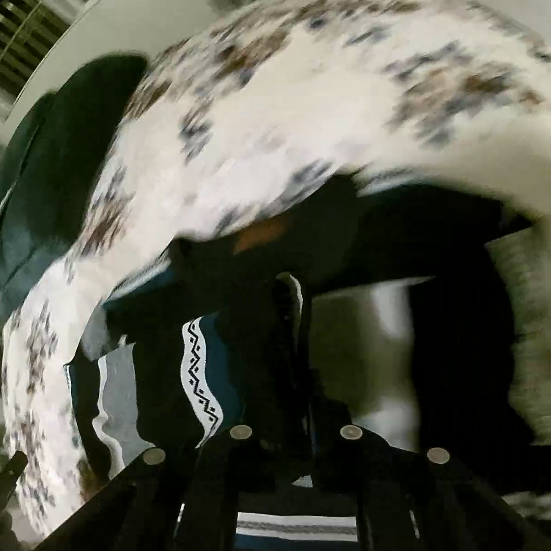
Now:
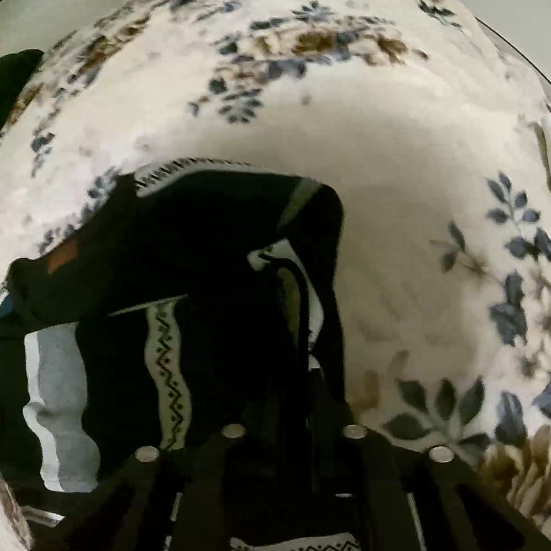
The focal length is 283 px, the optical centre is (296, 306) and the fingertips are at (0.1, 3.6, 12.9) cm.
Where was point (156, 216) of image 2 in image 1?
[383, 213]
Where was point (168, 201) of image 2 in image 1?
[396, 202]
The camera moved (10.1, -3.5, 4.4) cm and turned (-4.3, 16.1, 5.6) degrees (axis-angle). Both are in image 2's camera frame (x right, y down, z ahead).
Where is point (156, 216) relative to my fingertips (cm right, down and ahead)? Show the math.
In image 1: (383, 213)
Lens distortion: too large to triangulate
Estimated depth ≈ 15.8 cm
Right of the camera ≈ -8.9 cm
Down from the camera ≈ -5.7 cm
From the fingertips = (right, down, depth) - fingertips = (-8.9, -5.7, 15.8) - (0.1, 3.6, 12.9) = (-9.0, -9.3, 2.9) cm
Between the fingers? no
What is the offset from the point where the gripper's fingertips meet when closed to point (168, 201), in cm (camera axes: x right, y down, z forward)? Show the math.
In image 1: (396, 202)
Lens distortion: too large to triangulate
Estimated depth ≈ 15.7 cm
Right of the camera ≈ -8.1 cm
Down from the camera ≈ -6.6 cm
From the fingertips = (right, down, depth) - fingertips = (-8.1, -6.6, 15.7) - (0.1, 3.6, 12.9) = (-8.2, -10.2, 2.8) cm
Between the fingers? no
